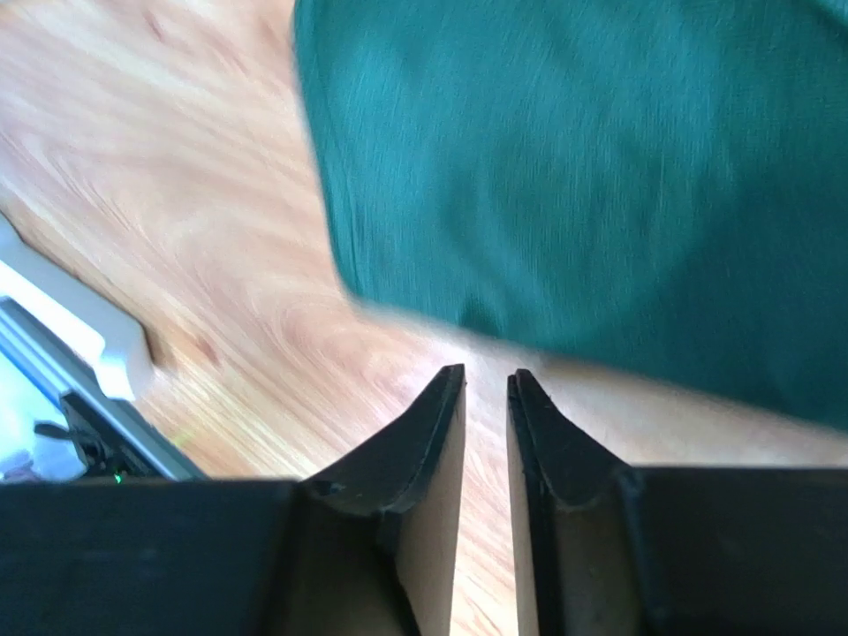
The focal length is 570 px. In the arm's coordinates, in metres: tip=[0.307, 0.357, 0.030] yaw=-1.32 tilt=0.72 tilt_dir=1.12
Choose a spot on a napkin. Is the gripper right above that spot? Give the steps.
Napkin: pixel (723, 199)
Going straight down, the gripper lands at: (508, 361)
Gap right in the picture ~ 0.050 m
Gap up in the picture ~ 0.054 m
Picture right, in the arm's axes = (cos(yaw), sin(yaw)) = (cos(-1.32), sin(-1.32)) = (0.248, -0.969)
Picture up, in the arm's axes = (-sin(yaw), cos(yaw)) = (0.969, 0.248)
Move = gap right * picture right + gap up * picture up = 0.050 * (0.248, -0.969) + 0.054 * (0.969, 0.248) = (0.065, -0.035) m
Target = tip + move = (0.307, 0.357) + (0.065, -0.035) = (0.372, 0.322) m
Distance to move = sqrt(0.065**2 + (-0.035)**2) = 0.074 m
Lined up (within 0.02 m)? 0.074 >= 0.02, so no
